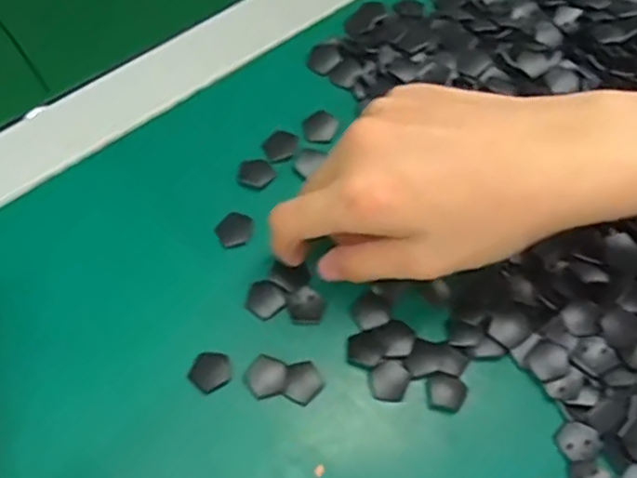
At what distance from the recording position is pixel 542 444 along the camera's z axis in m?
0.30

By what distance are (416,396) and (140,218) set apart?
0.528ft

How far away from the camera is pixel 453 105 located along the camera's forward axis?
270 millimetres

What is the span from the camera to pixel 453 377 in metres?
0.31

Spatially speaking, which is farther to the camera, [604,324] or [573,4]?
[573,4]

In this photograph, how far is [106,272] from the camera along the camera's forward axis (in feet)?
1.05

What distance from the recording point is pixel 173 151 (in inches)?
13.85

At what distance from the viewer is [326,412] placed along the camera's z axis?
0.987ft

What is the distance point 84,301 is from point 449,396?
0.18 metres

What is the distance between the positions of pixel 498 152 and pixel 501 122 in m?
0.02

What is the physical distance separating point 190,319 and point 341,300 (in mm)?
74

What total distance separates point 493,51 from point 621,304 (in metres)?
0.16

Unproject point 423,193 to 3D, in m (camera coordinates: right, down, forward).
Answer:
(0.040, -0.017, 0.252)

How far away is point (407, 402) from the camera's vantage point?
304 millimetres

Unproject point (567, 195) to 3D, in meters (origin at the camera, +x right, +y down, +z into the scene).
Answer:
(0.095, -0.016, 0.251)

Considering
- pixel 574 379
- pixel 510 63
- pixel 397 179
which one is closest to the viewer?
pixel 397 179

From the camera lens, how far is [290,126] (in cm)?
36.5

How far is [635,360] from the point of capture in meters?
0.30

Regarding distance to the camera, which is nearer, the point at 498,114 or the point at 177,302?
the point at 498,114

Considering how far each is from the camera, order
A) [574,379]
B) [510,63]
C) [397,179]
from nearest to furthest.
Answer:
[397,179]
[574,379]
[510,63]

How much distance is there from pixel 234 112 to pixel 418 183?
0.15 m

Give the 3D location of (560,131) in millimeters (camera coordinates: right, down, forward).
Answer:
(93, -41, 254)

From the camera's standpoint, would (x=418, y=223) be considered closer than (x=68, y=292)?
Yes
